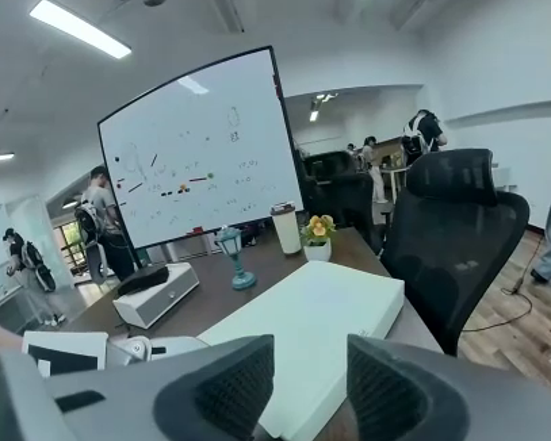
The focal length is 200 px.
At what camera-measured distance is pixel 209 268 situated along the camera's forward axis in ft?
2.730

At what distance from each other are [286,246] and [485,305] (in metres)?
1.546

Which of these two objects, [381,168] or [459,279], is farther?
[381,168]

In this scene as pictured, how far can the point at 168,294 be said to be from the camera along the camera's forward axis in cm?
58.3

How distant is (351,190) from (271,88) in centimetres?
71.3

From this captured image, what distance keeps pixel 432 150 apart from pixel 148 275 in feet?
8.834

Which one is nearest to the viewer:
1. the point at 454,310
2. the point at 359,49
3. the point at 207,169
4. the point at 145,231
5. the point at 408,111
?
the point at 454,310

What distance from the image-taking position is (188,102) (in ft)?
3.365

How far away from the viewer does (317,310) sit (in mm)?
320

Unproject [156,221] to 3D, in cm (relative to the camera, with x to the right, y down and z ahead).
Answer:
(-74.5, -0.4, 121.9)

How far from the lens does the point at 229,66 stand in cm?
95.5

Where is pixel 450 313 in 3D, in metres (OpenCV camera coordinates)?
(0.497, 0.265, 0.423)

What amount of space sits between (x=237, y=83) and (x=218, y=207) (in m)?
0.669

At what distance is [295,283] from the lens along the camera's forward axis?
0.424 metres

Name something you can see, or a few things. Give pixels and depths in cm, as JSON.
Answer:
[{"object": "folder", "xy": [322, 299], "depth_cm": 34.4}, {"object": "black chair", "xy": [450, 233], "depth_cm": 50.3}]

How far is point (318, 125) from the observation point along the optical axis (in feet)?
13.367

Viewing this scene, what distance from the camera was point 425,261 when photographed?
565 mm

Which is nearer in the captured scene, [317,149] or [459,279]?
[459,279]
